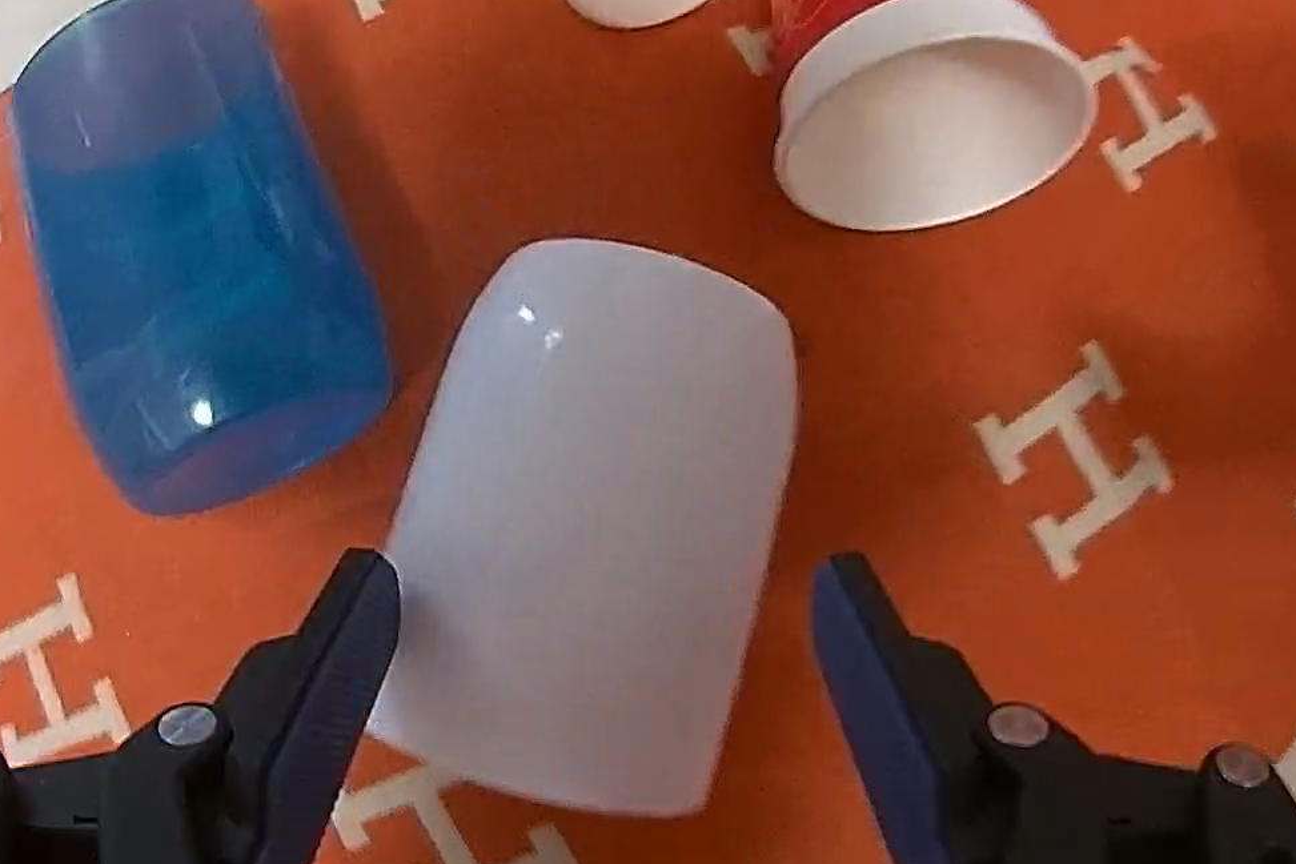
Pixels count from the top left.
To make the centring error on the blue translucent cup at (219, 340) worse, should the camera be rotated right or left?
right

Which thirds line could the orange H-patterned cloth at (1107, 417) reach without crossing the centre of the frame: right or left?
right

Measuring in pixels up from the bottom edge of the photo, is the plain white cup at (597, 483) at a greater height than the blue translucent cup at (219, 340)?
no

